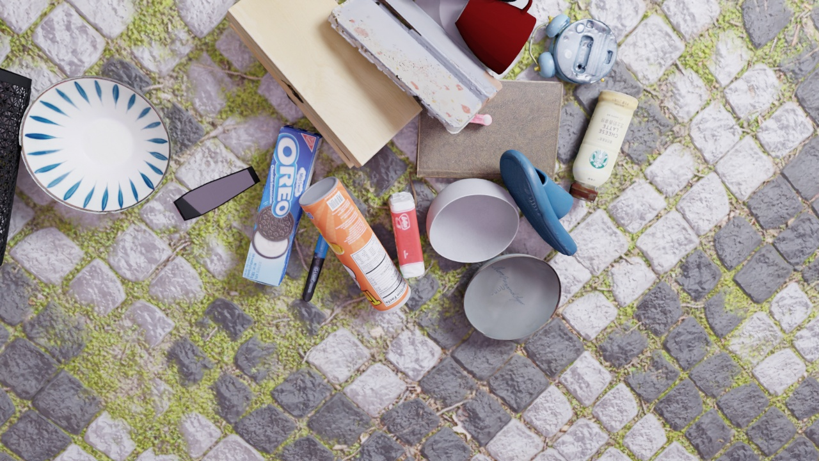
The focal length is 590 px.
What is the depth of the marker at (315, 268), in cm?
88.8
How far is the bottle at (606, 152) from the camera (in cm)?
87.3
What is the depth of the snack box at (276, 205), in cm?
84.3
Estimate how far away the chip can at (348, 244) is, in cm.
84.0
